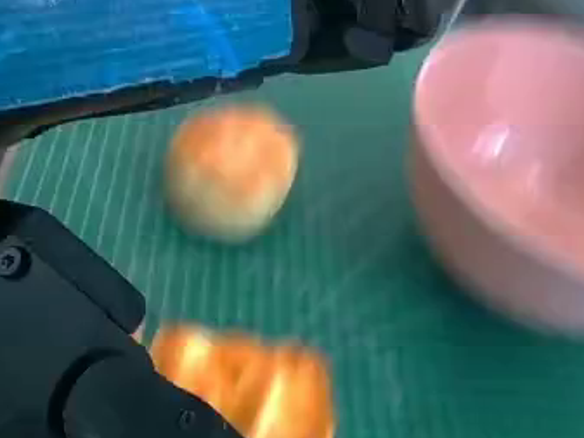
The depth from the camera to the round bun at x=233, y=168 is 348 millimetres.
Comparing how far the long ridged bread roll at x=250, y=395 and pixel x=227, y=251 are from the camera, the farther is pixel x=227, y=251.
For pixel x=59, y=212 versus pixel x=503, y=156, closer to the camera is pixel x=59, y=212.
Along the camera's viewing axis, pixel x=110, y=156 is 397 millimetres out.
